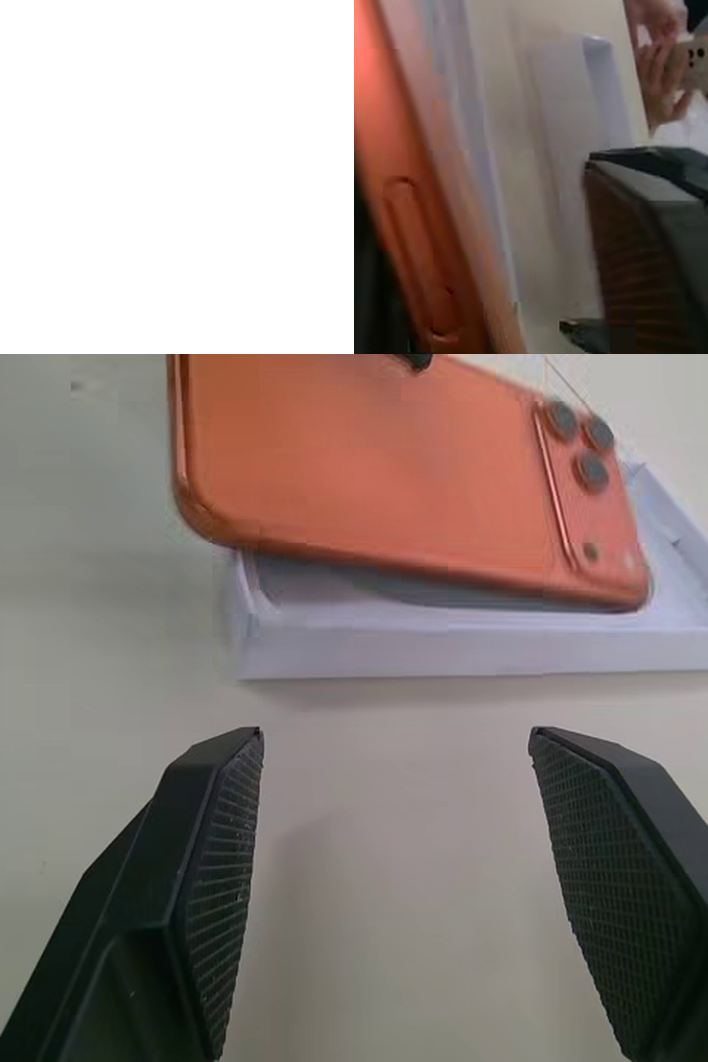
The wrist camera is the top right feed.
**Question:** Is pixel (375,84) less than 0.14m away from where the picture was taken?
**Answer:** yes

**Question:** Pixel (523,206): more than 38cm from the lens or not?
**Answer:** no

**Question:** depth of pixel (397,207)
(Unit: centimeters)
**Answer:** 6.8cm

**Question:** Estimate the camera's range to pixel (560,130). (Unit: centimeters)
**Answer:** 32.2cm

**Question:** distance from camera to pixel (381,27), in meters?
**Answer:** 0.067m

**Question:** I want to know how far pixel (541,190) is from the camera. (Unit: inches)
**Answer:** 11.6in

